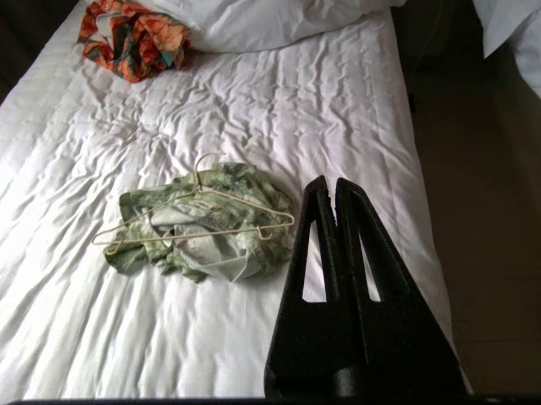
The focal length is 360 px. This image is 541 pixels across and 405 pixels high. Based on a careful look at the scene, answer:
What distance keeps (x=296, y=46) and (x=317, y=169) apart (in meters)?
0.51

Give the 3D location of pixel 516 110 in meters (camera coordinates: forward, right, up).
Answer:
(1.630, 1.183, 0.445)

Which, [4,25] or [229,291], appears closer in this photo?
[229,291]

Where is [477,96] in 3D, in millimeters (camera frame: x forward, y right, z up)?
(1814, 1091, 564)

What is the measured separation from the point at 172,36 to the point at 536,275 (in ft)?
4.79

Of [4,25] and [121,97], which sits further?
[4,25]

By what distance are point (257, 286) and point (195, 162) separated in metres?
0.37

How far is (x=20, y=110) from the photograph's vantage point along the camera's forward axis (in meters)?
1.10

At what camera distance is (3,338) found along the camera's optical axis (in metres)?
0.69

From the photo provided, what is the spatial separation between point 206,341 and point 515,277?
1164mm

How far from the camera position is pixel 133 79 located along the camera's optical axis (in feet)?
3.66

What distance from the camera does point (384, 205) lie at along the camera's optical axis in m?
0.72

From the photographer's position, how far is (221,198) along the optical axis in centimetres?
74.6

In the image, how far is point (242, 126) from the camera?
94.6 cm

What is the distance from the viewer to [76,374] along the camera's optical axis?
0.64 meters

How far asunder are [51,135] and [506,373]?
1.49 meters

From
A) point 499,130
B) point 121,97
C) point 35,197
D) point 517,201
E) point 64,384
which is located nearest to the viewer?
point 64,384

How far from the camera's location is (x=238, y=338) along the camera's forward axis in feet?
2.04

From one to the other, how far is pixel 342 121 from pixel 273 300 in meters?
0.49

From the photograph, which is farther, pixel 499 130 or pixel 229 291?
pixel 499 130

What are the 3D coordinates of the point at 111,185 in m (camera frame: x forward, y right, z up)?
(0.889, -0.371, 0.041)

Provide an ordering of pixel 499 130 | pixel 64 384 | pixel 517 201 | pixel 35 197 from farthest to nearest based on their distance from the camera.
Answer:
pixel 499 130 > pixel 517 201 > pixel 35 197 > pixel 64 384

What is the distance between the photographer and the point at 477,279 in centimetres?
125.4
